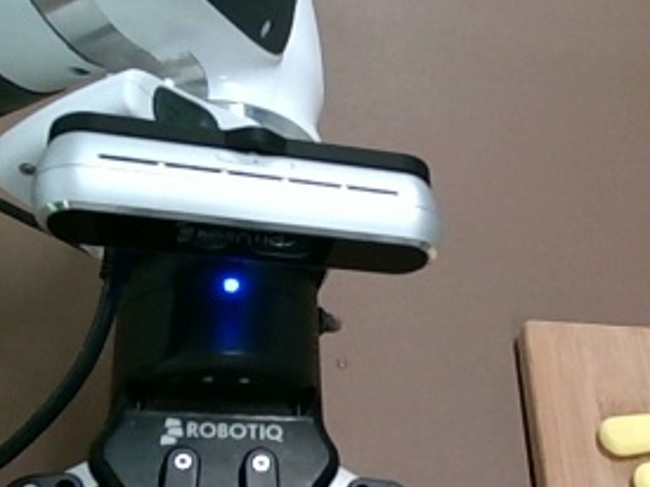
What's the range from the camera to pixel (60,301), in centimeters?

50 centimeters

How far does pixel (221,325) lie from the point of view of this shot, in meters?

0.28 meters

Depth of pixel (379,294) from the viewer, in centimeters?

52 centimeters

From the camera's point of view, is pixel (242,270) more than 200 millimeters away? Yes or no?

yes

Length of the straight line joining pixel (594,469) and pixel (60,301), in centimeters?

29 centimeters

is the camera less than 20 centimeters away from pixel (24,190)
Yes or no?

no

